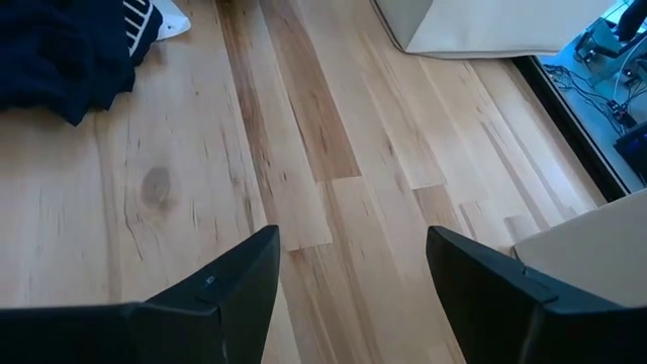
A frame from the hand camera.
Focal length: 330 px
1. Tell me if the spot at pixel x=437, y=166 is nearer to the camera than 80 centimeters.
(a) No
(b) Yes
b
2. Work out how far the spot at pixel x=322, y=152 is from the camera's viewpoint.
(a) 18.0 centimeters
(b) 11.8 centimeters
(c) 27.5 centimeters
c
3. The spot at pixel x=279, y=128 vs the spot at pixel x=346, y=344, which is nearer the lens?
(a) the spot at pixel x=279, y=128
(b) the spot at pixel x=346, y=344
b
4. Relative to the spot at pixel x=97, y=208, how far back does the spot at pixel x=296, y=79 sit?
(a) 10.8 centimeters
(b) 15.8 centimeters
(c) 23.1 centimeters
a
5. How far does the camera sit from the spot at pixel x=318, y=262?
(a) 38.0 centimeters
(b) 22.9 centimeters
b
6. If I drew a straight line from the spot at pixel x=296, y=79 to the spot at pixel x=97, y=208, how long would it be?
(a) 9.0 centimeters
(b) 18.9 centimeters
b
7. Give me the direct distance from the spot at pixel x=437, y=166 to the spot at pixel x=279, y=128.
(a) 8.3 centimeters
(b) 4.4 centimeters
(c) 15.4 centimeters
c
